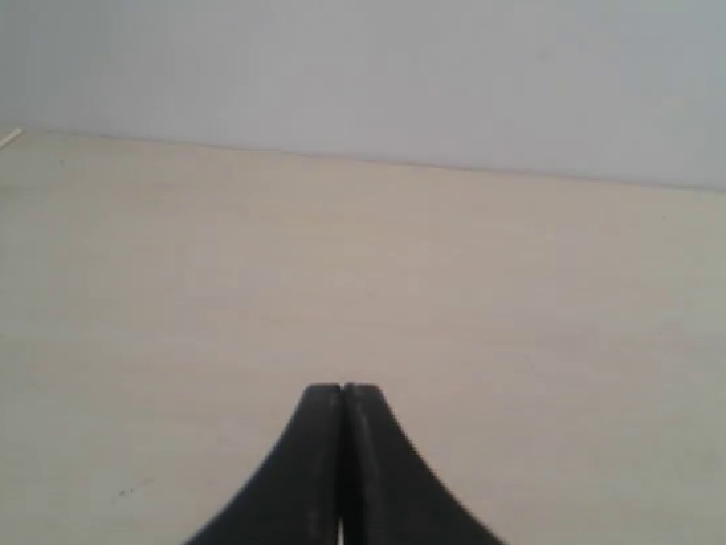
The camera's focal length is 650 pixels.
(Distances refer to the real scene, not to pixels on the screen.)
- the point at (x=623, y=222) / the point at (x=628, y=212) distance: 26 mm
- the point at (x=623, y=222) depth (from camera): 610 mm
- measured depth of the point at (x=47, y=4): 592 mm
- the point at (x=248, y=312) camera depth: 444 mm
